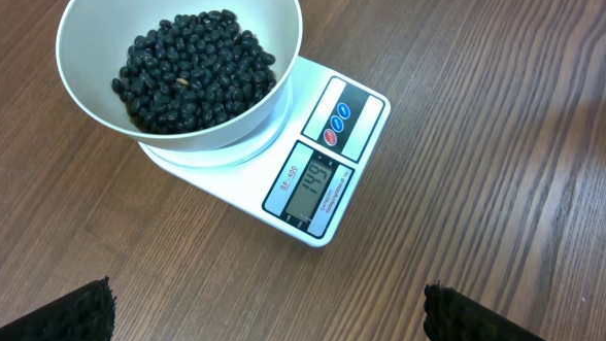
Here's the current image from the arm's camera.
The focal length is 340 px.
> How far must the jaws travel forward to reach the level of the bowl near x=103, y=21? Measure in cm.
Still 21.5 centimetres.
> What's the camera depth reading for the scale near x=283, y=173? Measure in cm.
Maybe 27.9 centimetres.
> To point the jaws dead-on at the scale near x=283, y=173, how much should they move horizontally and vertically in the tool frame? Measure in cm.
You'd move 0.6 centimetres right and 4.3 centimetres down.
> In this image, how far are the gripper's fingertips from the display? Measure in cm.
19.6 centimetres in a straight line.
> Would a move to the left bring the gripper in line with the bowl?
yes
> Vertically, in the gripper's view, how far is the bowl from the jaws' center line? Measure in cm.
Go 7.2 centimetres up.
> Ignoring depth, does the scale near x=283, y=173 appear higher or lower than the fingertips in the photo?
In the photo, the scale near x=283, y=173 appears higher than the fingertips.
